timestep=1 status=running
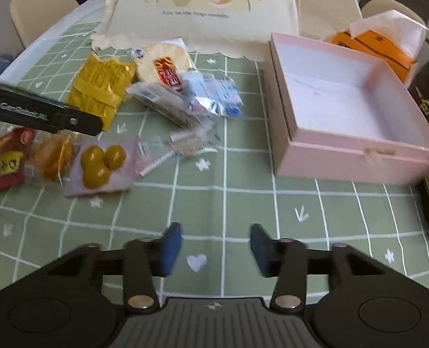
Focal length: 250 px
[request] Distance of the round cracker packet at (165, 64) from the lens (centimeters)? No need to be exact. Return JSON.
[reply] {"estimate_cm": 30}
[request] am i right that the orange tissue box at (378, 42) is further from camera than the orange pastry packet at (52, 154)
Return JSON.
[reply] {"estimate": true}
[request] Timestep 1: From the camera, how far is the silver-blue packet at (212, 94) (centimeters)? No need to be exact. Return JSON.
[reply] {"estimate_cm": 28}
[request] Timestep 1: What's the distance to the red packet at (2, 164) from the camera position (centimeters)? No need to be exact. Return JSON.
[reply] {"estimate_cm": 21}
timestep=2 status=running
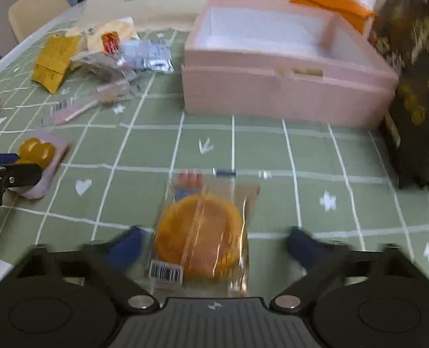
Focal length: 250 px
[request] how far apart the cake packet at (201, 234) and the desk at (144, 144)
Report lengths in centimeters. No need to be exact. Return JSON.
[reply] {"estimate_cm": 11}
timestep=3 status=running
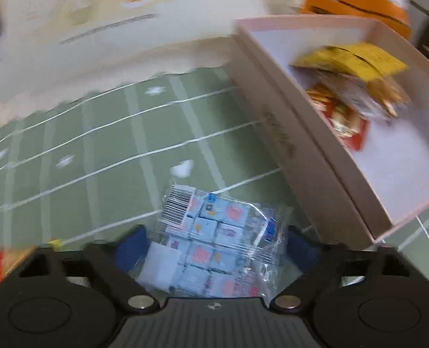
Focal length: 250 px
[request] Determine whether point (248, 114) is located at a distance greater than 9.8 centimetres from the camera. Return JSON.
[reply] {"estimate": true}
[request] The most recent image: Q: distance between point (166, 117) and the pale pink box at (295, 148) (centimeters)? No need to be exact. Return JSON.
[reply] {"estimate_cm": 12}
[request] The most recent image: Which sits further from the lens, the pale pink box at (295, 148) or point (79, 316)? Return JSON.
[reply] {"estimate": "pale pink box at (295, 148)"}
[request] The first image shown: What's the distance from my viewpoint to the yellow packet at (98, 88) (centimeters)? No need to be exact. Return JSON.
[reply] {"estimate_cm": 26}
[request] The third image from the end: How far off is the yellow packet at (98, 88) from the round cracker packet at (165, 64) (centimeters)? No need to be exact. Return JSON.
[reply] {"estimate_cm": 9}
